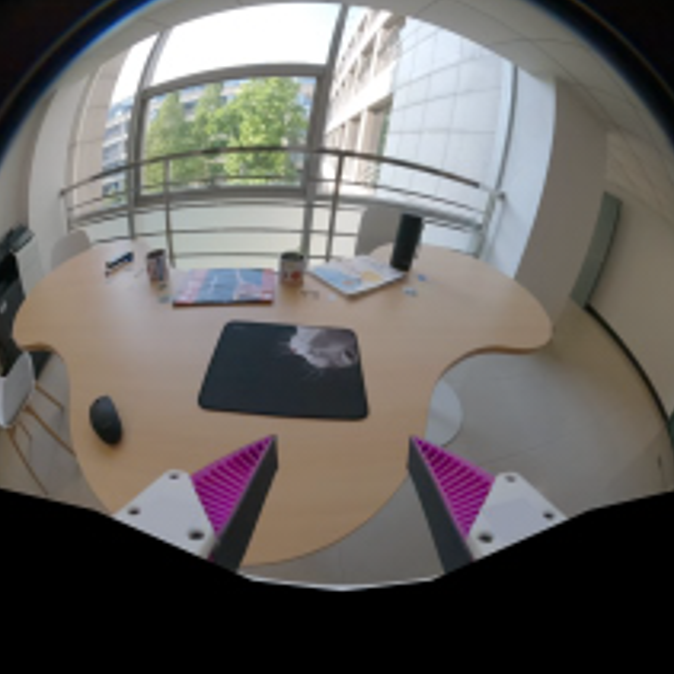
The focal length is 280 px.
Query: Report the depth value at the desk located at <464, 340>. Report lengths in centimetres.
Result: 68.2 cm
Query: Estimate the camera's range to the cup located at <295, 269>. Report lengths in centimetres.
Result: 74.7 cm
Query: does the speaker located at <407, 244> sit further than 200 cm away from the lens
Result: no
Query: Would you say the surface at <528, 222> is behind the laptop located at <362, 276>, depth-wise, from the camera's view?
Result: yes
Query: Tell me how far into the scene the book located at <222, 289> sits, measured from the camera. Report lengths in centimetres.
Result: 71.9 cm
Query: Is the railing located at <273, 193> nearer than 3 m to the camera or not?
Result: yes
